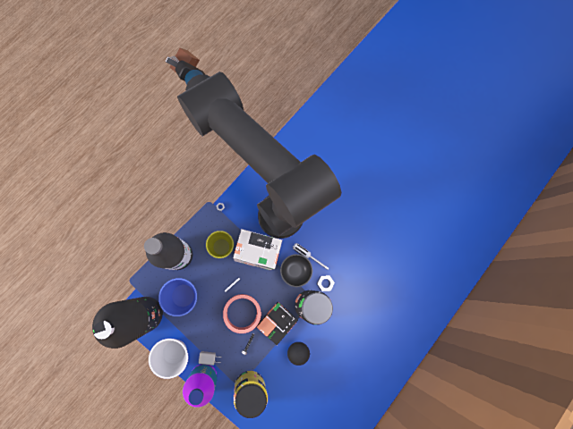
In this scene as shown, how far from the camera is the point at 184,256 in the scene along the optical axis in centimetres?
90.3

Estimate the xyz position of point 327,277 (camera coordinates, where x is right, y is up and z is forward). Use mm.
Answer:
(106, -165, 1051)

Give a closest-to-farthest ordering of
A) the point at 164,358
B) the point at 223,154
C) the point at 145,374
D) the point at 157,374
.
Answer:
the point at 157,374 → the point at 164,358 → the point at 145,374 → the point at 223,154

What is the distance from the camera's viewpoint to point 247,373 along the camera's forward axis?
0.982 metres

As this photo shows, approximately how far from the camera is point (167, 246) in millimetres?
808

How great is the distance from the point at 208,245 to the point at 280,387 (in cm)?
40.4

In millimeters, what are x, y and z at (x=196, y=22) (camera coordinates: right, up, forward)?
(-452, 964, 2022)

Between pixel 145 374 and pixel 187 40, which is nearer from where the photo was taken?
pixel 145 374

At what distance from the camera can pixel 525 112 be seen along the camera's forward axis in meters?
1.216

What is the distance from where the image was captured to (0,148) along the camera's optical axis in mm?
1822

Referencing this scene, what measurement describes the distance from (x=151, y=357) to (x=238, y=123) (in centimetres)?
57.0

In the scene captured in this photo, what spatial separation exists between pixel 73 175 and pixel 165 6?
3.133 feet

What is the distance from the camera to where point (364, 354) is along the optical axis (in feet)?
3.447

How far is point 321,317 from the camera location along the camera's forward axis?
93.5 centimetres

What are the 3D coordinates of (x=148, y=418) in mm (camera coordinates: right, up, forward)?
(-589, -871, 1714)

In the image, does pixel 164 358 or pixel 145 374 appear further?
pixel 145 374

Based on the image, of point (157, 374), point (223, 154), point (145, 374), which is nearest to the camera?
point (157, 374)

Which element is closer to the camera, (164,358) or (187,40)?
(164,358)

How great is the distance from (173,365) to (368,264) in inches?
22.02

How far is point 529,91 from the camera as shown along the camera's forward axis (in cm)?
122.9

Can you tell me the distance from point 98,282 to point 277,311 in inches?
43.89

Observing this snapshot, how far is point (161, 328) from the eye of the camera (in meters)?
1.006

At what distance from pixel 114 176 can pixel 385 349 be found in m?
1.427
